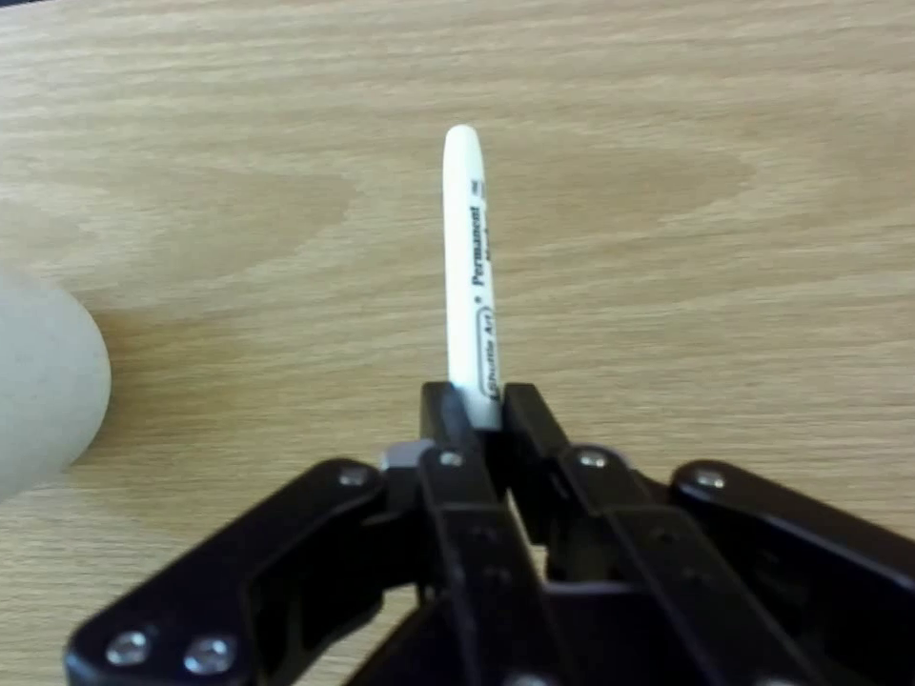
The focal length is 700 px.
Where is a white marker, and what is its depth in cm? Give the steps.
Location: (470, 256)
Edge pixels: (445, 279), (492, 276)
Span in the image = √((492 − 445)² + (279 − 276)²) = 47 px
Real span ≈ 1.2 cm
Distance = focal length × real span ÷ span in the image = 700 × 1.2 ÷ 47 = 17.9 cm
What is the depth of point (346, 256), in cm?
24.1
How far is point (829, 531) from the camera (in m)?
0.10
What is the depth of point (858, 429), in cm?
21.0
